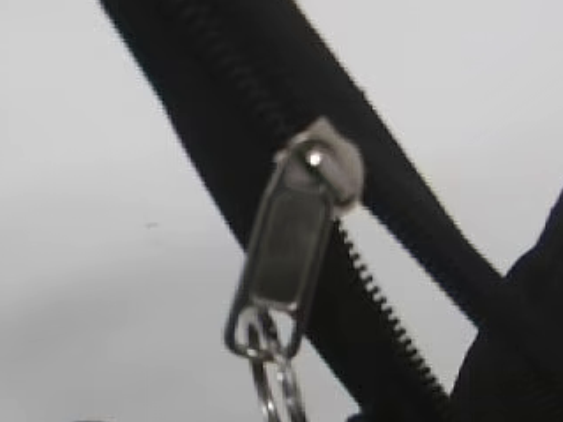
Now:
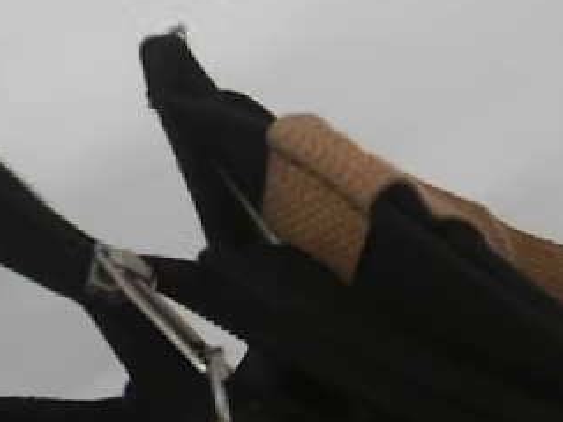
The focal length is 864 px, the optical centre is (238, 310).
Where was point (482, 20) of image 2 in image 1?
out of view
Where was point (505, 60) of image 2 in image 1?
out of view
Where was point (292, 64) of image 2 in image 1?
[486, 196]
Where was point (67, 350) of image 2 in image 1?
[179, 412]
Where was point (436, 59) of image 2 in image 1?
out of view
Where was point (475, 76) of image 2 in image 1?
out of view
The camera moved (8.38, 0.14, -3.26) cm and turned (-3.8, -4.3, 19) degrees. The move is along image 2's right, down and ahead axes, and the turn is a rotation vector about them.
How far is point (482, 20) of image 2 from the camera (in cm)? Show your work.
Same point in image 1: out of view, so can't triangulate
Depth by eye ≈ 37.6 cm
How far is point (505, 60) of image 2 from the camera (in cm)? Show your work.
Same point in image 1: out of view, so can't triangulate
Depth by eye ≈ 36.5 cm
